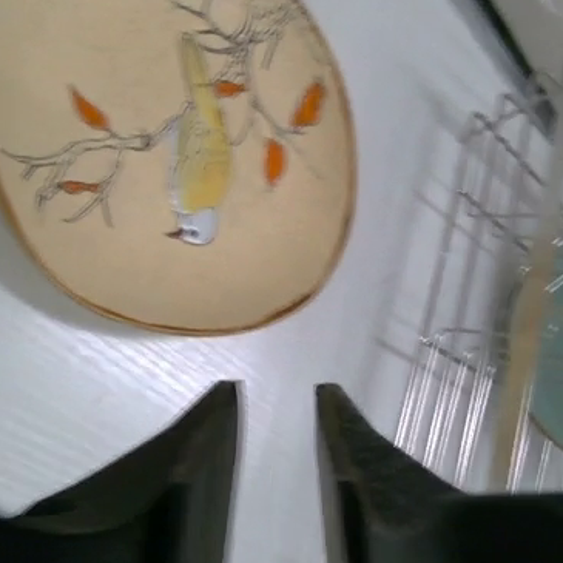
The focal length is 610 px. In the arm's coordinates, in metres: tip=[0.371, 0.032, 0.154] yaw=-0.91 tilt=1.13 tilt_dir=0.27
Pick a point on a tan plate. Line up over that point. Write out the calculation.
Tan plate: at (165, 125)
Going straight down, the gripper lands at: (79, 390)
Gap right in the picture ≈ 0.033 m
Gap up in the picture ≈ 0.124 m
Picture right, in the arm's axes = (cos(yaw), sin(yaw)) = (cos(-0.91), sin(-0.91)) = (0.614, -0.790)
Picture up, in the arm's axes = (-sin(yaw), cos(yaw)) = (0.790, 0.614)
Move = gap right * picture right + gap up * picture up = 0.033 * (0.614, -0.790) + 0.124 * (0.790, 0.614) = (0.118, 0.050) m
Target = tip + move = (0.371, 0.032) + (0.118, 0.050) = (0.489, 0.082) m
Distance to move = sqrt(0.118^2 + 0.050^2) = 0.128 m
Lined up before the move (within 0.02 m)? 0.128 >= 0.02, so no
